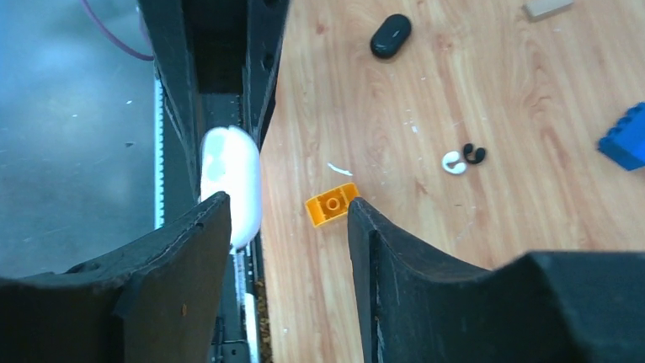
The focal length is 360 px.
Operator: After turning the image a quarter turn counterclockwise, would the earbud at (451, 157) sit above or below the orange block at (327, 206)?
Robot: above
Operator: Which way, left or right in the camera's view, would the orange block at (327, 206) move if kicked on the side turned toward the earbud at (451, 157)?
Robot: left
